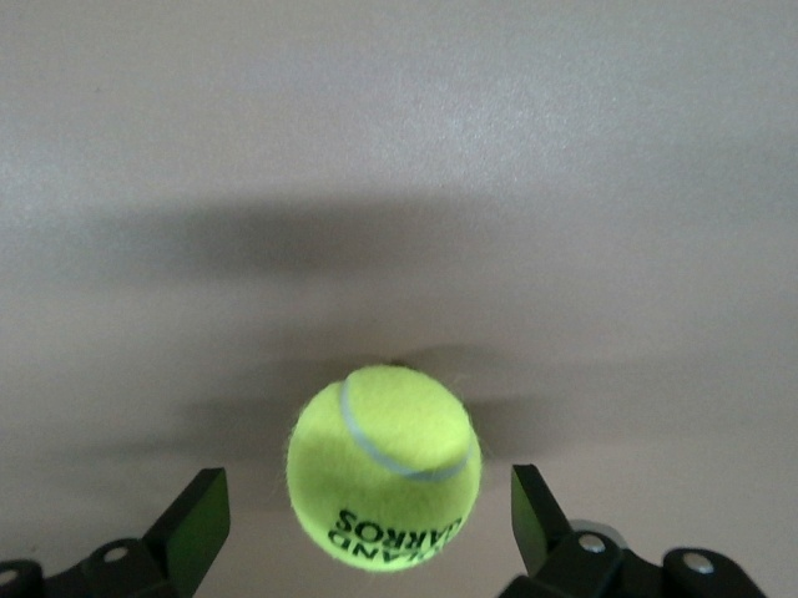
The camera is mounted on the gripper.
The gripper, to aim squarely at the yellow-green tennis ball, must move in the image up.
